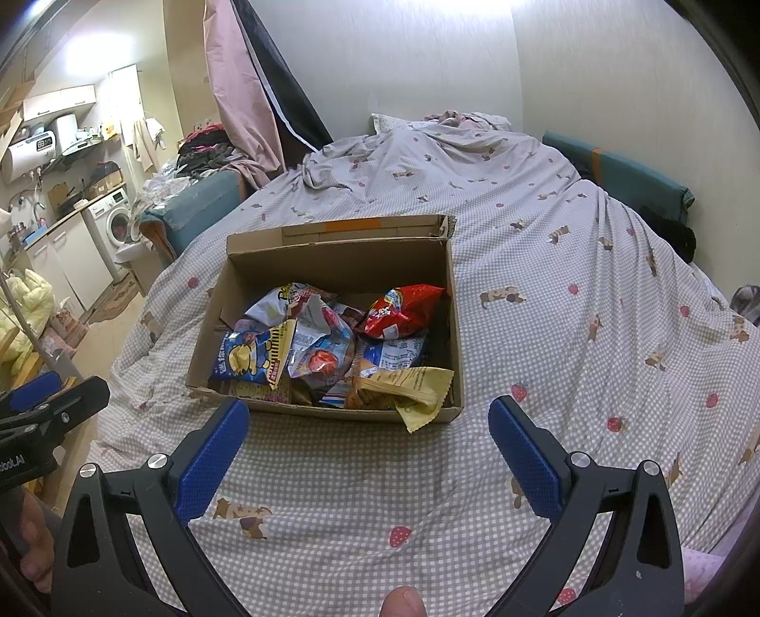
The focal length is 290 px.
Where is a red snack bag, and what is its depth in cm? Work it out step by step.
Pixel: (402, 311)
Endpoints: (386, 340), (414, 285)
Size in the image = sqrt((414 - 386)^2 + (340 - 285)^2) = 62 px
Real size: about 6.2 cm
Depth = focal length * real size / size in the image = 290 * 6.2 / 62 = 29.0 cm
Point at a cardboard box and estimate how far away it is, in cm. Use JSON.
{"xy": [360, 257], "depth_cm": 34.1}
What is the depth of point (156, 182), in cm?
76.5
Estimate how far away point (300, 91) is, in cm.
106.4
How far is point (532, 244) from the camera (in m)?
0.496
